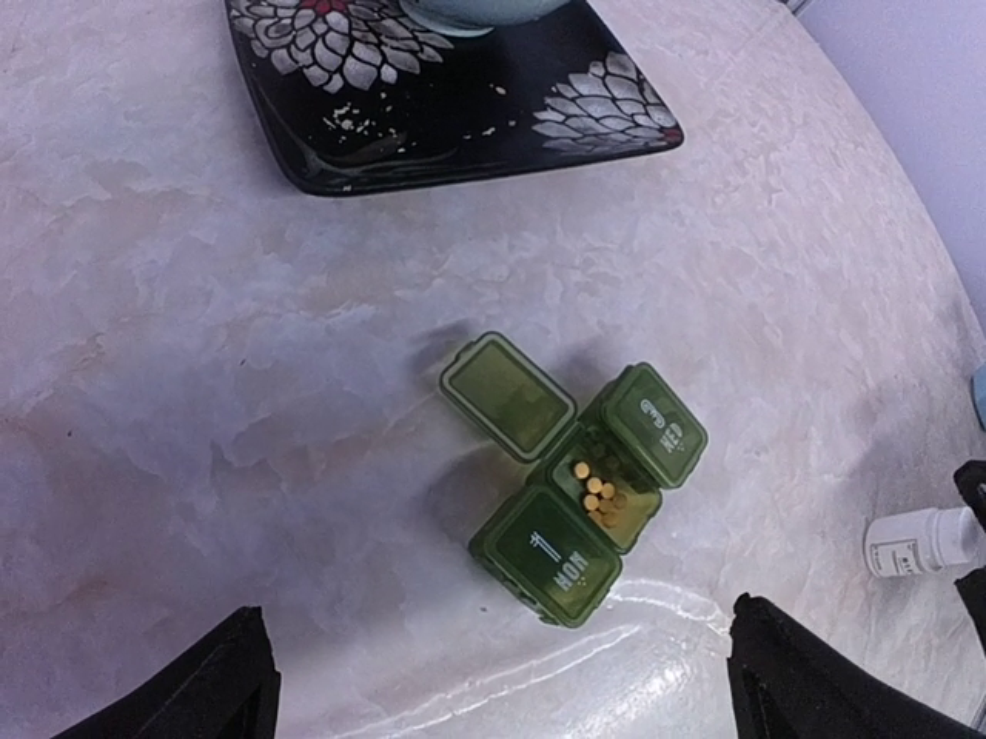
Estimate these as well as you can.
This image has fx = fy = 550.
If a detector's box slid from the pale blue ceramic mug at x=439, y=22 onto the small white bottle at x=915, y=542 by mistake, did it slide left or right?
Right.

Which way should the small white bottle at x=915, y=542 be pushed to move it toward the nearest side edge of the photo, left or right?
Right.

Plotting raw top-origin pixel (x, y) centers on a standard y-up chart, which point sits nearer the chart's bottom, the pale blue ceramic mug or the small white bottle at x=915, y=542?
The pale blue ceramic mug.

